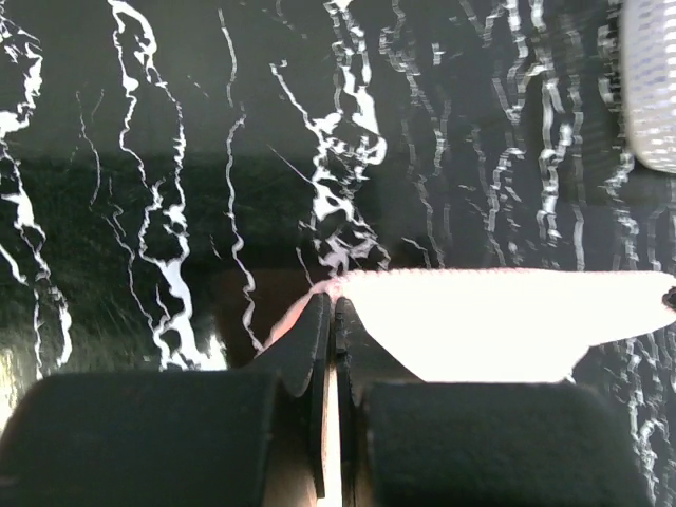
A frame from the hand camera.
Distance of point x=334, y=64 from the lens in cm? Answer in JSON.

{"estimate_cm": 26.4}

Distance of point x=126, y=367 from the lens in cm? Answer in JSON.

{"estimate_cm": 20.2}

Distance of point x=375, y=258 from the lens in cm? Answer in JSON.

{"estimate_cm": 27.4}

